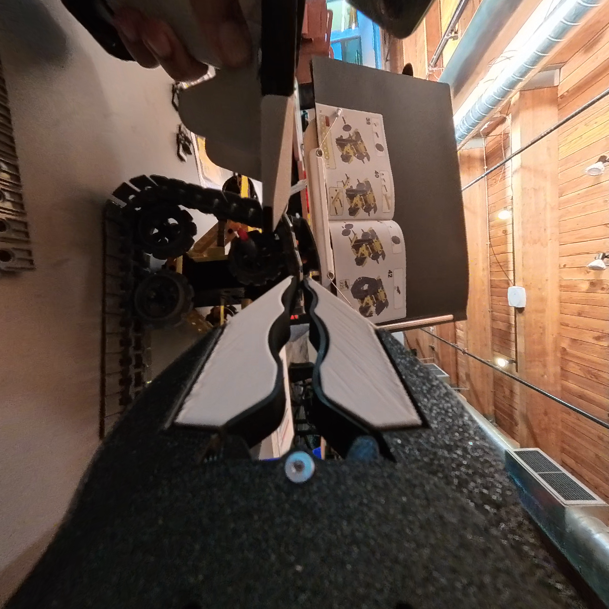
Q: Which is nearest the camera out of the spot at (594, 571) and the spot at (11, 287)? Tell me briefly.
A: Should be the spot at (11, 287).
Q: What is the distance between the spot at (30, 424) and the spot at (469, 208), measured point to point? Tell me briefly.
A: My estimate is 505.5 cm.
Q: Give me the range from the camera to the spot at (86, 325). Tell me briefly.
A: 14.3 cm from the camera.
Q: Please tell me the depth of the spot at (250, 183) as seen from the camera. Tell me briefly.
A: It's roughly 23.8 cm from the lens.
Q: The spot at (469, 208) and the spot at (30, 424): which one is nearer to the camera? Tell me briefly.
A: The spot at (30, 424).
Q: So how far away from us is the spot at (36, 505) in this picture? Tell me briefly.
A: Maybe 11.2 cm.
